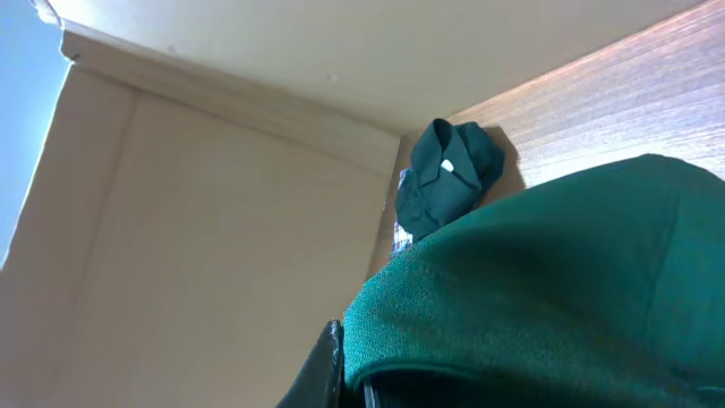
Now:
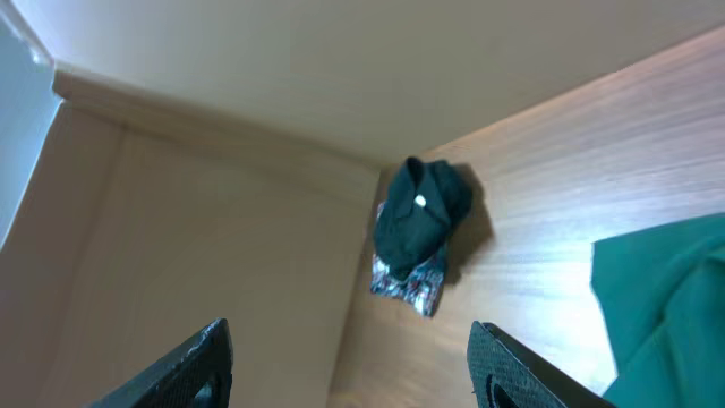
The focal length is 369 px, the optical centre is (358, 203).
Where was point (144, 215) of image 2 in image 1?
[160, 182]
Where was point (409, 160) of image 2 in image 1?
[435, 122]
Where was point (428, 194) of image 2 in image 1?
[457, 158]
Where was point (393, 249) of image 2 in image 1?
[417, 216]
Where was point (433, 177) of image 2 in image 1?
[462, 140]
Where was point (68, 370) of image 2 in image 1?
[93, 333]
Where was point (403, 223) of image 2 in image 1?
[429, 189]
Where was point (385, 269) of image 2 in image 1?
[408, 237]
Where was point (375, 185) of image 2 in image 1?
[395, 152]
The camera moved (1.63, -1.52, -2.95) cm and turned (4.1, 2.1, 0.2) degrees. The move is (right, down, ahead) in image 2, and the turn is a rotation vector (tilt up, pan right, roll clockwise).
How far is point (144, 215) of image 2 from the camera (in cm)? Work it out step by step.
In image 1: (160, 182)
Lens distortion: small
With the camera's turn undone = (160, 182) rotated by (-4.1, -2.1, -0.2) degrees = (143, 209)
Parallax in y = 209 - 215 = -6 px, too small to triangulate
Depth by eye ≈ 83.9 cm
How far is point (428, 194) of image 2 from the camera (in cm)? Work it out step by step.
In image 1: (457, 158)
Lens distortion: small
With the camera's turn undone = (457, 158) rotated by (-4.1, -2.1, -0.2) degrees = (442, 185)
Parallax in x = 442 - 428 = 14 px
Pixels from centre = 442 - 358 = 84 px
Depth = (focal length * move right - pixels from centre * move ahead) / parallax = (369 * 1.63 - 84 * (-2.95)) / 14 = (601.47 - (-247.8)) / 14 = 849.27 / 14 = 60.7 cm
